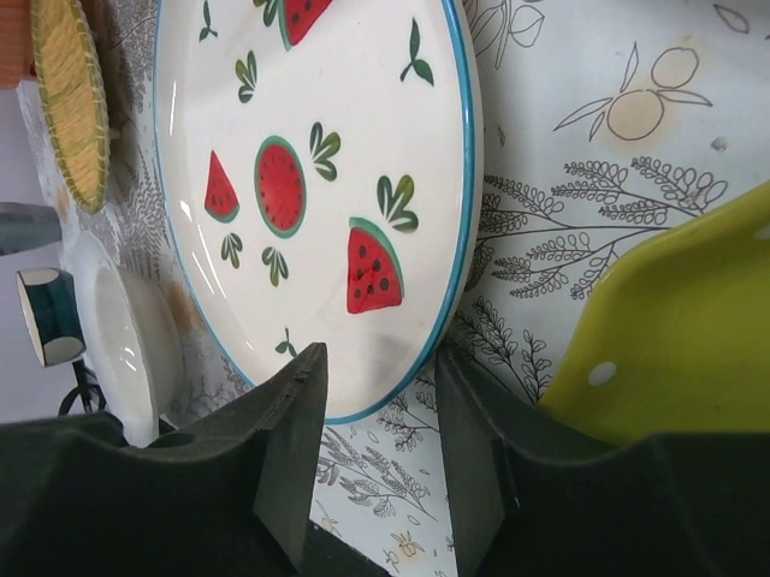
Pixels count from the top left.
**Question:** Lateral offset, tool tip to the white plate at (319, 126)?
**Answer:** left: 0.02 metres

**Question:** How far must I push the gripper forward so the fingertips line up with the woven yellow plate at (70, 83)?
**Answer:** 0.30 metres

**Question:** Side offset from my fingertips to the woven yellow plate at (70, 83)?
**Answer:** left: 0.26 metres

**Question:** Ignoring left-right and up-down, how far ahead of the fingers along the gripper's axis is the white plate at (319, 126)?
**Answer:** 0.08 metres

